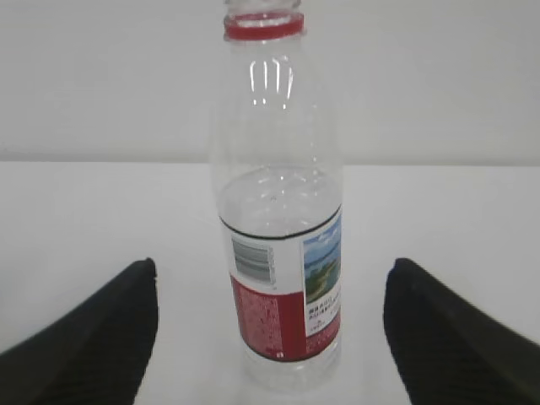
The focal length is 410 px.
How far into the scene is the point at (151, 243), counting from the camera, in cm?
38.0 centimetres from the camera.
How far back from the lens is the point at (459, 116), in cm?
The depth is 43.7 centimetres.
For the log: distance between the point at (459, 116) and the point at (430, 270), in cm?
About 19.1 centimetres.
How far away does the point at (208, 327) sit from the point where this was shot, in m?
The camera is 0.296 metres from the point at (208, 327).
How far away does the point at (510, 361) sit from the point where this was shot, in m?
Somewhere near 0.069 metres.
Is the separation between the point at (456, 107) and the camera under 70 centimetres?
Yes
